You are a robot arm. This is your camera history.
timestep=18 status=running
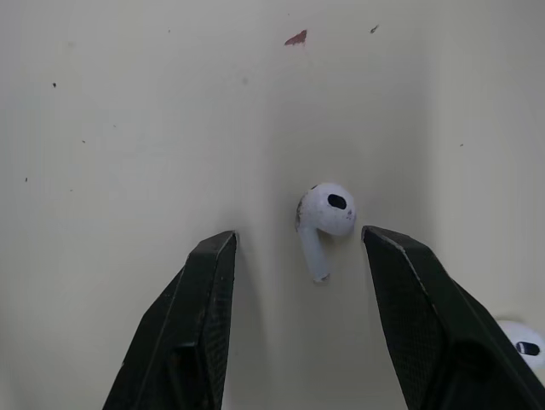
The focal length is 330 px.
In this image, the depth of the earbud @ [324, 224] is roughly 10 cm.
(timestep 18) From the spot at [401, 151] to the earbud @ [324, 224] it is 3 cm.
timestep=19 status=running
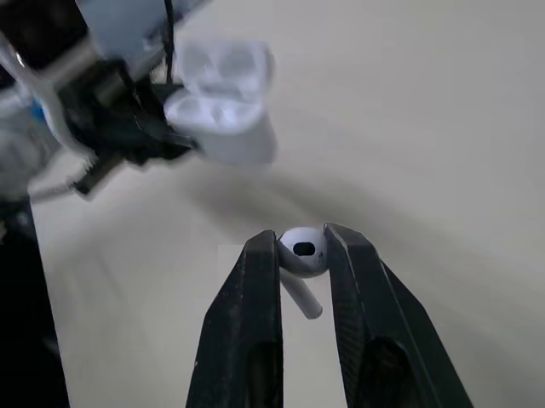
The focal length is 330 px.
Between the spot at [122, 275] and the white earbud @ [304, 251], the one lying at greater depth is the spot at [122, 275].
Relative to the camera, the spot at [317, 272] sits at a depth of 9 cm.
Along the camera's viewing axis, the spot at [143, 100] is 20 cm out.
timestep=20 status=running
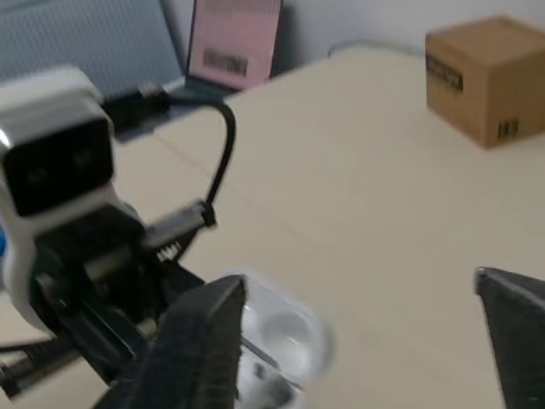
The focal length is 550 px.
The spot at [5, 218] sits 22 cm from the camera.
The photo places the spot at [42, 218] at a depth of 22 cm.
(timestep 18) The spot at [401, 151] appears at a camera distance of 10 cm.
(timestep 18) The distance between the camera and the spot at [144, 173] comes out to 10 cm.
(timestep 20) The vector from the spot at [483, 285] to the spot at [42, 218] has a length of 18 cm.
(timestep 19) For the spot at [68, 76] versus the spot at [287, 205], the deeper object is the spot at [287, 205].
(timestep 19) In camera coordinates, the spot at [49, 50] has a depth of 18 cm.
